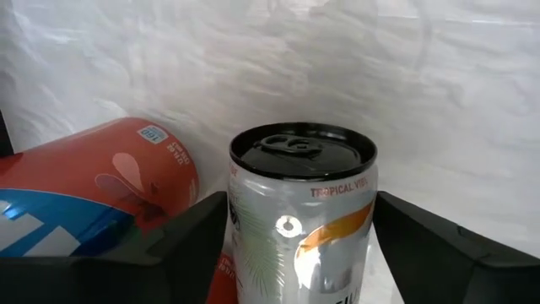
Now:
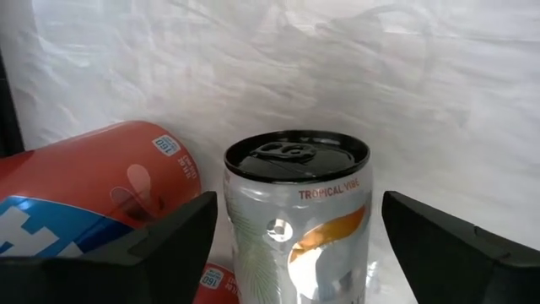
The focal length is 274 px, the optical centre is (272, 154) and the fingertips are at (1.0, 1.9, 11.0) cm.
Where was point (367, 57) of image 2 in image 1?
[362, 33]
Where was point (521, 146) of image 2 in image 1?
[515, 122]
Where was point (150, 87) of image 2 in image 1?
[142, 74]
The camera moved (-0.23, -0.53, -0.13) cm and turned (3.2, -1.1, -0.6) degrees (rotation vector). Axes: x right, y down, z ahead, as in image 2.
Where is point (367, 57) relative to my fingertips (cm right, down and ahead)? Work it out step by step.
In image 1: (362, 33)
Lens distortion: small
Corrected for the turn = (362, 33) rotated by (-3.2, 1.1, 0.6) degrees = (367, 51)
Disparity in y = 51 - 57 = -6 px, too small to triangulate
Depth by eye: about 11.0 cm
Right of the camera = (x - centre x) * depth / focal length = (367 - 272) * 11.0 / 274 = 3.8 cm
Down from the camera = (y - centre y) * depth / focal length = (57 - 154) * 11.0 / 274 = -3.9 cm
From the fingertips = (right, down, depth) - fingertips = (3.8, -3.9, 11.0) - (1.0, 1.9, 11.0) = (2.8, -5.8, 0.0) cm
Between the fingers? no
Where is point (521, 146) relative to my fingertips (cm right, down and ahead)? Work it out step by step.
In image 1: (515, 122)
Lens distortion: small
Corrected for the turn = (515, 122) rotated by (-3.2, 1.1, 0.6) degrees = (524, 140)
Disparity in y = 140 - 146 = -6 px, too small to triangulate
Depth by eye: about 10.9 cm
Right of the camera: about 10.1 cm
Down from the camera: about -0.3 cm
From the fingertips = (right, down, depth) - fingertips = (10.1, -0.3, 10.9) - (1.0, 1.9, 11.0) = (9.1, -2.2, -0.1) cm
Between the fingers? no
